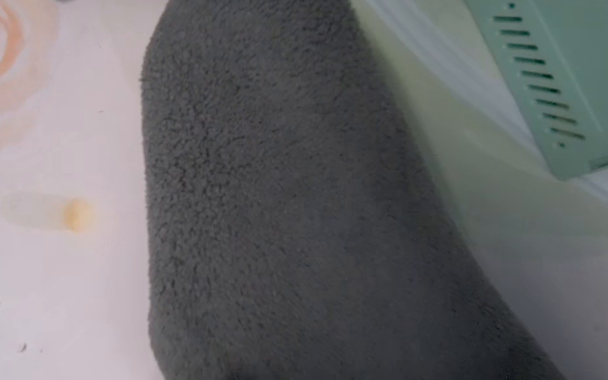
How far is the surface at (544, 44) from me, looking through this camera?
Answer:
20.5 cm.
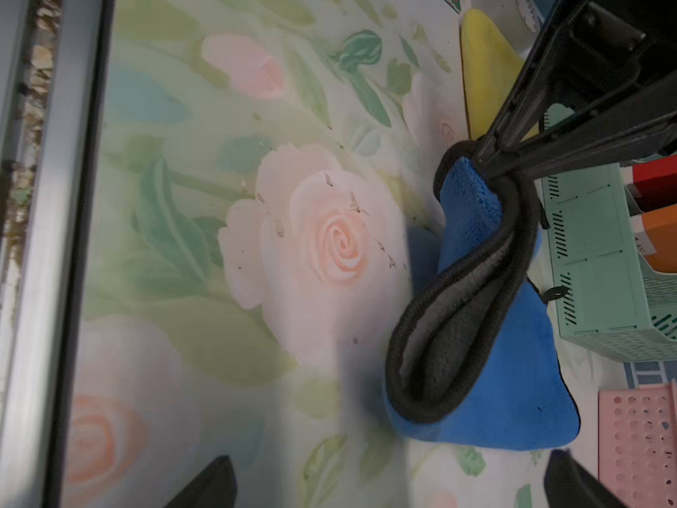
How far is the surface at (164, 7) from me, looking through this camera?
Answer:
17.2 cm.
